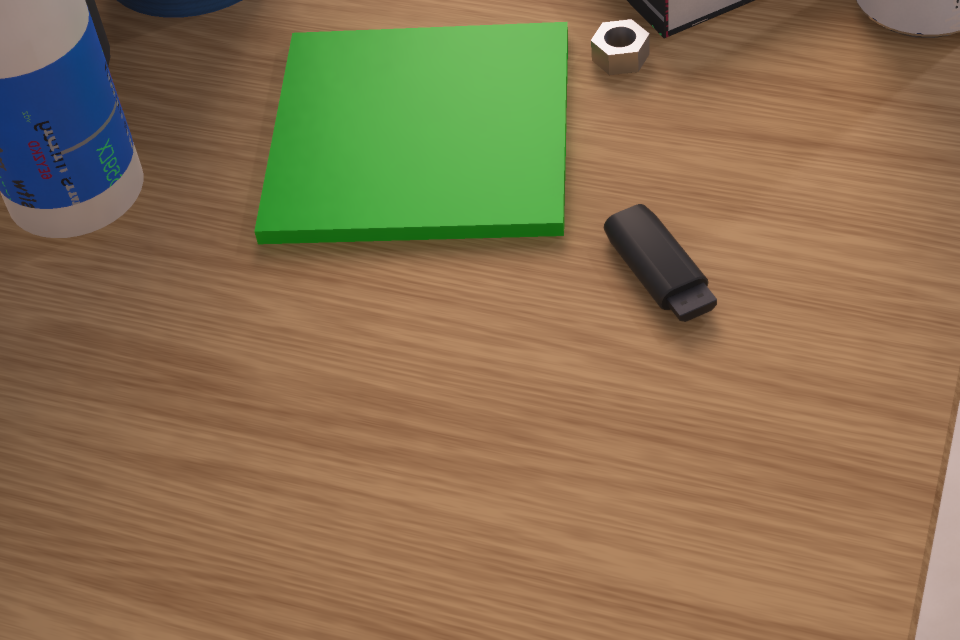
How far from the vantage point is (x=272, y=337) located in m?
0.549

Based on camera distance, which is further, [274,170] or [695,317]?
[274,170]

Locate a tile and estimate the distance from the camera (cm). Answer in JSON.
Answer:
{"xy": [419, 135], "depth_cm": 59.8}

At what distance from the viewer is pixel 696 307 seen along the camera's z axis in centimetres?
53.1

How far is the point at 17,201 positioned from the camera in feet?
1.901

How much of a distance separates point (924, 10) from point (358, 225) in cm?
22.4

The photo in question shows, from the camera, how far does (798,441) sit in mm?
501

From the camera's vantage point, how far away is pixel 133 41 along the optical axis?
0.659 m

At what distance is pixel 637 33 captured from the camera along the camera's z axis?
2.029ft

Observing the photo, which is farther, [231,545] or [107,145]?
[107,145]

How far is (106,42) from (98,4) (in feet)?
0.113

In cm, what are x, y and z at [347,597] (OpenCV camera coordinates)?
(-3.9, 8.1, 47.9)

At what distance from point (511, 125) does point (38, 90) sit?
0.167 metres

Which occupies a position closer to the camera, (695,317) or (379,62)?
(695,317)

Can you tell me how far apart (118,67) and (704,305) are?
26.5 cm

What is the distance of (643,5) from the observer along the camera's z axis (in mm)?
636

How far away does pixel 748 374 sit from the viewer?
52.0cm

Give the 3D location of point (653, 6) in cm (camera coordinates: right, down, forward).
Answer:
(6.7, -12.0, 62.8)
